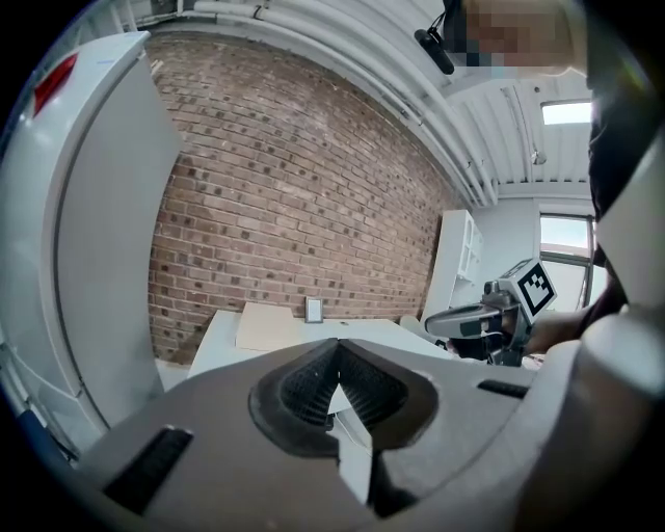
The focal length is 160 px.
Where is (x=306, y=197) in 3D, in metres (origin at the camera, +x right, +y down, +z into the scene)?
(-0.154, -0.360, 0.812)

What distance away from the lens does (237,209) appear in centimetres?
65.9

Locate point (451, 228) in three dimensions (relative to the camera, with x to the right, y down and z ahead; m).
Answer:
(1.180, -0.360, 1.346)

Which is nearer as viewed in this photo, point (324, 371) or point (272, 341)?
point (324, 371)

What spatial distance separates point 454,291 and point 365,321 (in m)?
1.561

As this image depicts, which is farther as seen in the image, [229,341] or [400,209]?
[400,209]

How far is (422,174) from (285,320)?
1.696 metres

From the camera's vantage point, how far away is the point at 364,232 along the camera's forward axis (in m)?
1.031

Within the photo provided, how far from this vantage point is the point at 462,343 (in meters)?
0.181

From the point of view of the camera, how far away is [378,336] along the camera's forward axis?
2.851 ft

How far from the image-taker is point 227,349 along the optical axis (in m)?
0.430

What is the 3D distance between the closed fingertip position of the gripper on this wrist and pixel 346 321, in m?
0.949

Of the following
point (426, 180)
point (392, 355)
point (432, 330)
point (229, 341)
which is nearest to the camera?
point (392, 355)

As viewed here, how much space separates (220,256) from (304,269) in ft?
1.441

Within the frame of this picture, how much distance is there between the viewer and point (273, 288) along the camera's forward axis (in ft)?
2.616

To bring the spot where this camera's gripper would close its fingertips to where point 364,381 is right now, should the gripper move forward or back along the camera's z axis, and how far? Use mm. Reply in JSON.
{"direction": "back", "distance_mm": 33}

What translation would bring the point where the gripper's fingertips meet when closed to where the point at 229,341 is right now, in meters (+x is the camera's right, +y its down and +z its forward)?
(-0.392, 0.231, 0.366)

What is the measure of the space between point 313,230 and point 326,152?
48.8 centimetres

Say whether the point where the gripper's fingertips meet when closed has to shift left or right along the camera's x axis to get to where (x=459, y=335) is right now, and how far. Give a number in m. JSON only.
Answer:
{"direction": "right", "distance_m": 0.159}

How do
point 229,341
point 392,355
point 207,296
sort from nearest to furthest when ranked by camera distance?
point 392,355 < point 229,341 < point 207,296

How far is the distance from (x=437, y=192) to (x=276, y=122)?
1.681 metres

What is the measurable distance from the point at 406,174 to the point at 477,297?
6.971 ft

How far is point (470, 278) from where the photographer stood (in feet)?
5.051

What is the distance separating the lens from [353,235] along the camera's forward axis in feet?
3.262

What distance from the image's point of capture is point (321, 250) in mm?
901

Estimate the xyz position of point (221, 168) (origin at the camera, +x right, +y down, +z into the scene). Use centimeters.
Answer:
(-53.5, -45.3, 58.5)

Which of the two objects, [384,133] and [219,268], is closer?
[219,268]
